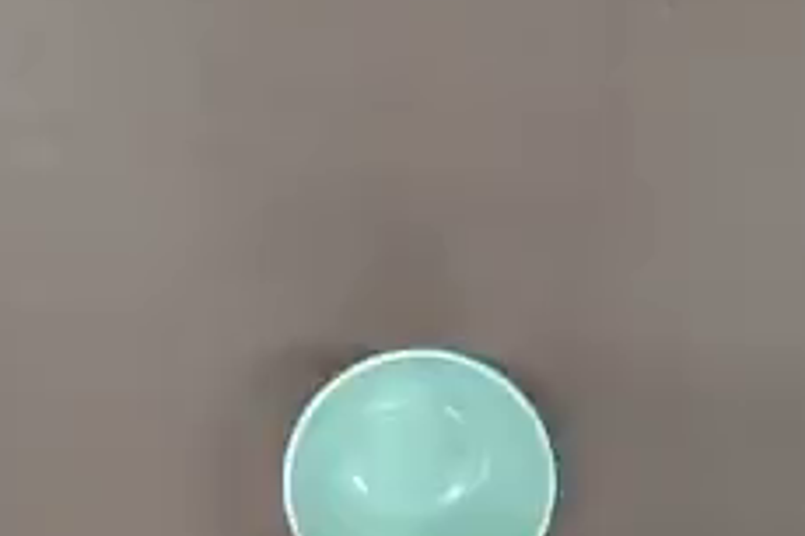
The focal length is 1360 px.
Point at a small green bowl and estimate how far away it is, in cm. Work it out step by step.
Position in the image: (418, 467)
Endpoints: (285, 483), (554, 483)
Size in the image = 554 - 285 = 269 px
Physical size ≈ 12.2 cm
Depth = focal length · physical size / size in the image = 1360 · 12.2 / 269 = 61.7 cm
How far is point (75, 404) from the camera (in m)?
0.652
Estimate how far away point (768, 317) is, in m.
0.647
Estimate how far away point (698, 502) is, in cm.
65.7
